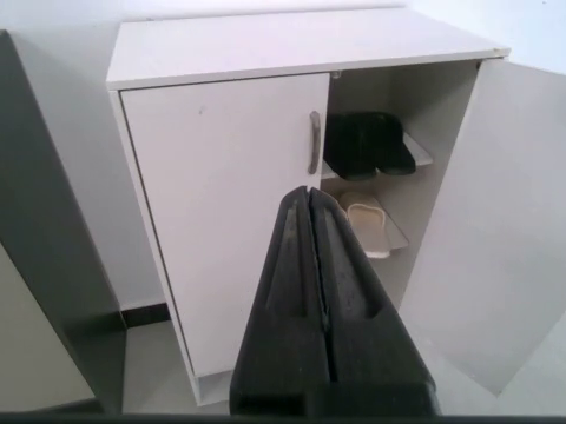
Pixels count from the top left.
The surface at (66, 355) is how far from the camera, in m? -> around 0.618 m
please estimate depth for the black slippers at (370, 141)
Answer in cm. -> around 65.2 cm
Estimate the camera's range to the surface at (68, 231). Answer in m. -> around 0.675 m
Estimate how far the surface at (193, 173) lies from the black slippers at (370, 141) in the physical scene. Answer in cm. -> around 32.2 cm
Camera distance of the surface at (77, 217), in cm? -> around 72.9 cm
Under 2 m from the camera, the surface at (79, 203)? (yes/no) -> yes
